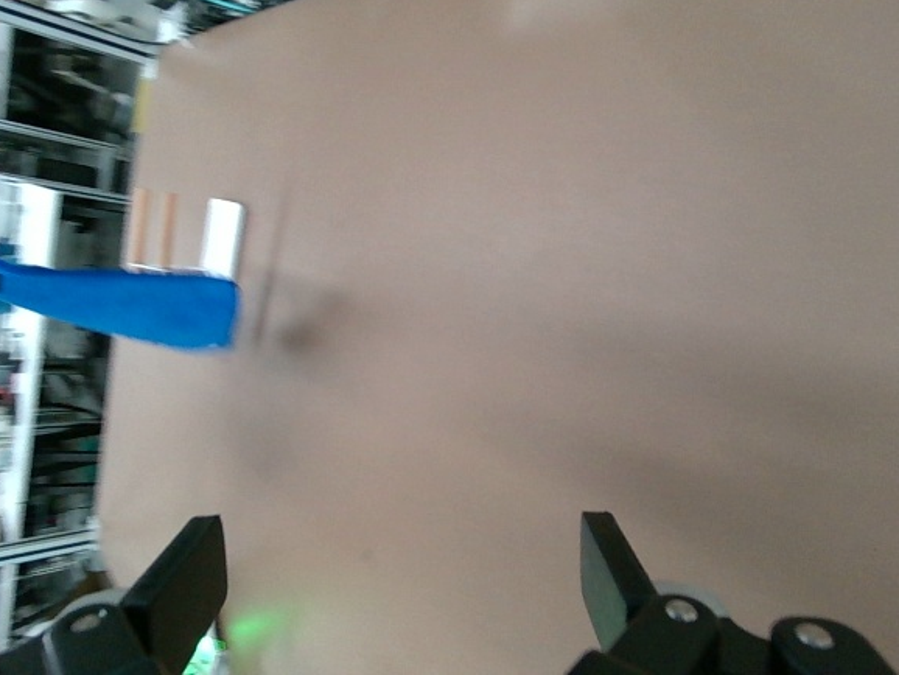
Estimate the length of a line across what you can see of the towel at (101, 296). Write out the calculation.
Real size ≈ 7.2 cm
Edges: (98, 331), (105, 270)
Size in pixels = √((105 − 98)² + (331 − 270)²) = 61 px
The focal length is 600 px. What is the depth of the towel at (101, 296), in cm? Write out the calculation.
Distance = focal length × real size ÷ size in pixels = 600 × 7.2 ÷ 61 = 70.8 cm
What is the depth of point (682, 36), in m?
0.454
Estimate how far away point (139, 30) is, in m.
1.460
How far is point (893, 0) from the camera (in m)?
0.358
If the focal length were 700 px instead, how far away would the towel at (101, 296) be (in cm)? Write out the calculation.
Distance = focal length × real size ÷ size in pixels = 700 × 7.2 ÷ 61 = 82.6 cm
